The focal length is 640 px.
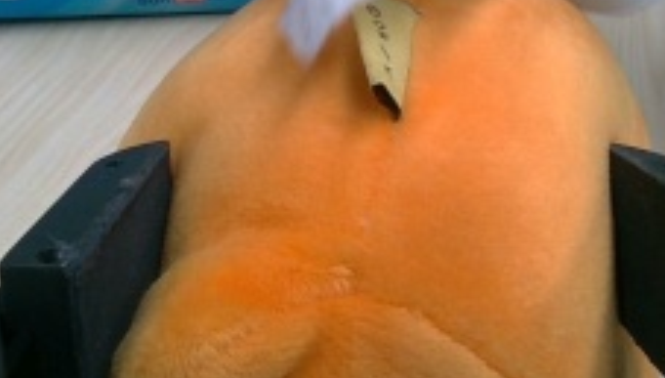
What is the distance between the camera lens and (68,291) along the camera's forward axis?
0.211 feet

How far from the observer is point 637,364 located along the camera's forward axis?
3.57 inches

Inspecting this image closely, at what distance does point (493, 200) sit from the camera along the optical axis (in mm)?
71

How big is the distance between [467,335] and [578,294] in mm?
16

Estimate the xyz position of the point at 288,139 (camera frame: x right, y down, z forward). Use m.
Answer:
(-0.005, -0.006, 0.077)

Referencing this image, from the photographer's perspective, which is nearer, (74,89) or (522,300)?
(522,300)

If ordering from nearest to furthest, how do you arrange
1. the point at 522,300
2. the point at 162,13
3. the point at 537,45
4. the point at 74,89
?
the point at 522,300 < the point at 537,45 < the point at 74,89 < the point at 162,13

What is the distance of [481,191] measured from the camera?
71mm

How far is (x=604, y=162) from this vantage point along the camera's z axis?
87 millimetres

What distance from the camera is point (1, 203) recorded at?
209 millimetres

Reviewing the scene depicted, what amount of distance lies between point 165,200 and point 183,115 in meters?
0.01

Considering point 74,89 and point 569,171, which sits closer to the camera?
point 569,171

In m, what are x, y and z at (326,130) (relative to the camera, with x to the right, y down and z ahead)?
(-0.001, -0.007, 0.076)

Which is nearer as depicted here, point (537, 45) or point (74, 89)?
point (537, 45)

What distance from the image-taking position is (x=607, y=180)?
0.284 feet

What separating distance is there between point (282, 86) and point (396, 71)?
1.5 cm

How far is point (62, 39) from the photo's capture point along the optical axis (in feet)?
0.86

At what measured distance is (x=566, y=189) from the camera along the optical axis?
0.08 metres

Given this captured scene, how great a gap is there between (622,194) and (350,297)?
4.2 centimetres

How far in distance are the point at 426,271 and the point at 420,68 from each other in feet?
0.08

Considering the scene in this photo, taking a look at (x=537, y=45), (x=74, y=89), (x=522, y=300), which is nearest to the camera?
(x=522, y=300)

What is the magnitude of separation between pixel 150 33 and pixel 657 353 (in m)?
0.24

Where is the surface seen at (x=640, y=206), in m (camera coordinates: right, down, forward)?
(0.040, 0.002, 0.082)
